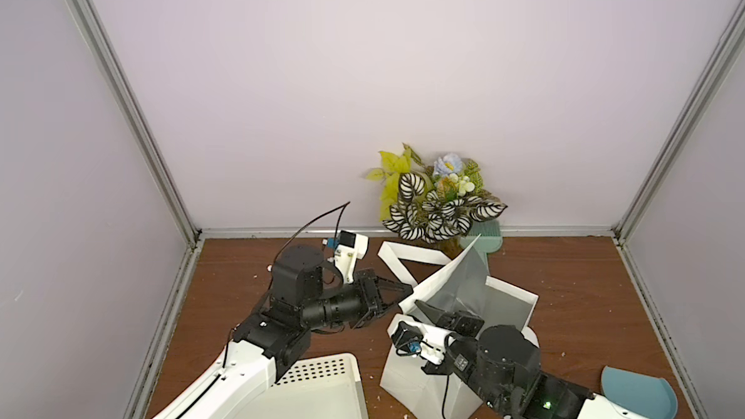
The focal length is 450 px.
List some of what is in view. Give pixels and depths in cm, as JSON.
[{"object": "artificial potted plant", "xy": [438, 202], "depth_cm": 94.7}, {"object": "green small scoop", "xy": [489, 239], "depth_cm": 121.2}]
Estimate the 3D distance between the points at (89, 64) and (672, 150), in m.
1.233
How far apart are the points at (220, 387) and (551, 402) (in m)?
0.388
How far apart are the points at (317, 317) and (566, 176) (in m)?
0.792
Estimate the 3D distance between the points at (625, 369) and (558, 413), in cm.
52.6
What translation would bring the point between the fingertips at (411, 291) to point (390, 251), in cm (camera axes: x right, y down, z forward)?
-3.3, -6.6, 3.6
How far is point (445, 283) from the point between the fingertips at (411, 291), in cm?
8.7
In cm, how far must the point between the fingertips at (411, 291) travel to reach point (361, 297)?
10.5
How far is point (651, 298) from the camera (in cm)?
115.1
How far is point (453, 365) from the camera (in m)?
0.620
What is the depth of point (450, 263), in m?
0.772
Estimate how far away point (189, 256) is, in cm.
125.5
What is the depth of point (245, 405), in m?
0.539
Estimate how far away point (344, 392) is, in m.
0.937
